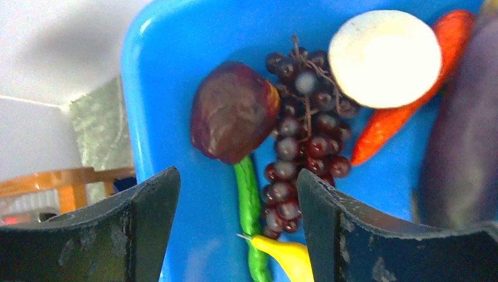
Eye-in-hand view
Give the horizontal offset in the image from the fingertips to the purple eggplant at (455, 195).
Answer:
right 154 mm
